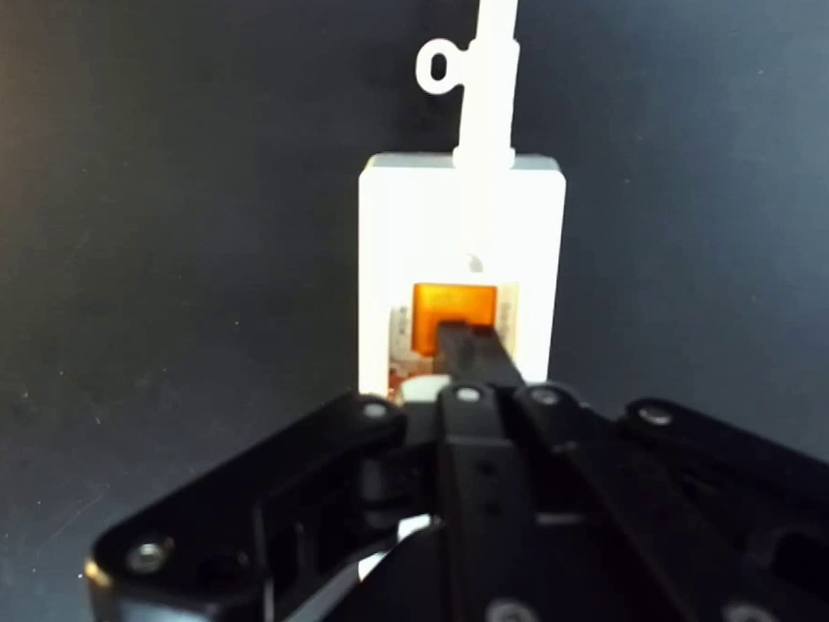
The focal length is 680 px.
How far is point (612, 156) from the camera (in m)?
0.192
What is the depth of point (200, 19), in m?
0.198
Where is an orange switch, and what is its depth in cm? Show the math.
Location: (452, 305)
Edges: (411, 319), (496, 322)
Size in pixels = √((496 − 411)² + (322 − 319)²) = 85 px
True size ≈ 2.2 cm
Distance = focal length × true size ÷ size in pixels = 680 × 2.2 ÷ 85 = 17.6 cm
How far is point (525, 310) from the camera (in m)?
0.172
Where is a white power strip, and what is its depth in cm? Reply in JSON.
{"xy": [413, 222], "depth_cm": 17.1}
